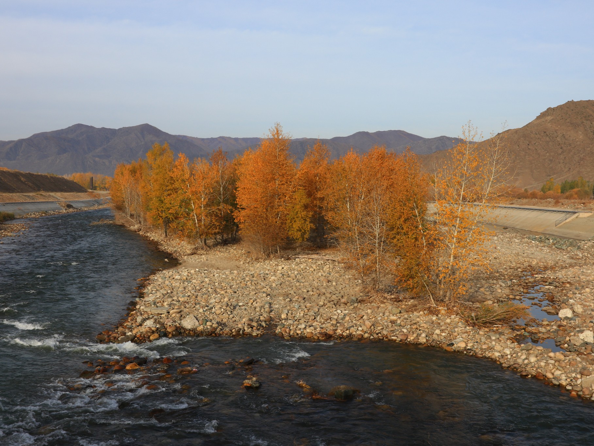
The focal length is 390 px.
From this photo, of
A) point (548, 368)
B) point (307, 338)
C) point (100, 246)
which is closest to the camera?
point (548, 368)

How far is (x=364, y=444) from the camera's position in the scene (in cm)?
1093

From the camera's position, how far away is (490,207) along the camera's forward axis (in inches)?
725

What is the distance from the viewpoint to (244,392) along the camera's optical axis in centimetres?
1334

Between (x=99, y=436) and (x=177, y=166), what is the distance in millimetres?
32325

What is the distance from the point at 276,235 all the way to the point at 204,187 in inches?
393

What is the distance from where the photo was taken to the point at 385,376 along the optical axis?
1455cm

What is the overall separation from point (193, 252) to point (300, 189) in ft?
39.9

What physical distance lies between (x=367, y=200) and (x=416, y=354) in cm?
1193

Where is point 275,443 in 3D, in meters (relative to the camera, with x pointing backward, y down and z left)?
(-10.88, 6.12, 0.60)

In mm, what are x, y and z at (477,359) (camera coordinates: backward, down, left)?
(-15950, 5495, -7253)

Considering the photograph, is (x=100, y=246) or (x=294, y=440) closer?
(x=294, y=440)

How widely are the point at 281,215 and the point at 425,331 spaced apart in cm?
1901

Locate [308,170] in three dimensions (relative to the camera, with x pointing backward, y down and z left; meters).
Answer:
(-38.95, -5.19, -1.13)

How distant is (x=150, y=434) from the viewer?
11.1m

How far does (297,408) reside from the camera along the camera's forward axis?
1246 centimetres

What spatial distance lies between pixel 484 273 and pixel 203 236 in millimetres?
24785

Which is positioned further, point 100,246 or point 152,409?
point 100,246

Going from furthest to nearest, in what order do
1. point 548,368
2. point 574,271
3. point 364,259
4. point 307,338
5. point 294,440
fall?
1. point 574,271
2. point 364,259
3. point 307,338
4. point 548,368
5. point 294,440

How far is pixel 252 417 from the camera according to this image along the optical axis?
39.4 feet

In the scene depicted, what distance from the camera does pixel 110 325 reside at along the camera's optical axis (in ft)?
62.2

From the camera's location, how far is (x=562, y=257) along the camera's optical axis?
36105 mm

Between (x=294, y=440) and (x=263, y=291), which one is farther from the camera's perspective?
(x=263, y=291)
